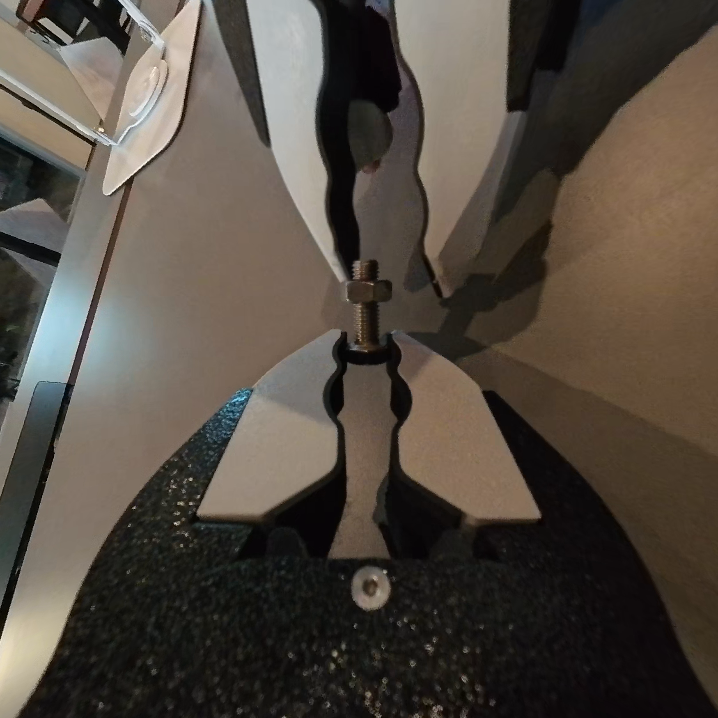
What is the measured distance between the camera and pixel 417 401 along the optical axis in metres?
0.091

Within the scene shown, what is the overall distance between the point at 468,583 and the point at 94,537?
30.5 centimetres

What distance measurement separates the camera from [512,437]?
3.13 inches

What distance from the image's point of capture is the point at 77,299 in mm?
390

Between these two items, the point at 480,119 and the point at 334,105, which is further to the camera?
the point at 334,105

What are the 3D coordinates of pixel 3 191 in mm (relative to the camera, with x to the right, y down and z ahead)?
(-4335, -2051, 4154)

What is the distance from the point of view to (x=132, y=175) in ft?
1.248

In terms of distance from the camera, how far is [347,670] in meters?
0.042

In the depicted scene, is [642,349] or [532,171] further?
[532,171]

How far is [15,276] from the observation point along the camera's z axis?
3.607 m

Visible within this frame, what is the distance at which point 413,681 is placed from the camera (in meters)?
0.041

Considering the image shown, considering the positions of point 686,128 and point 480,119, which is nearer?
point 480,119

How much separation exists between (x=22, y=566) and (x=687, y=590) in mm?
459

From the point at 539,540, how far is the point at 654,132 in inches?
5.56

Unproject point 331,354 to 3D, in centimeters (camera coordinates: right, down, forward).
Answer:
(-0.9, -0.1, 11.1)

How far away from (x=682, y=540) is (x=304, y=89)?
0.544 ft

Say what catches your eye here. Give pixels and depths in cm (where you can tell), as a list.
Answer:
- grey table (207, 305): 24.0 cm
- dark strip (37, 454): 34.7 cm
- hex nut (368, 291): 11.1 cm
- clear panel (152, 92)
- steel bolt (366, 320): 11.6 cm

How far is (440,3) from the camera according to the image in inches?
2.92
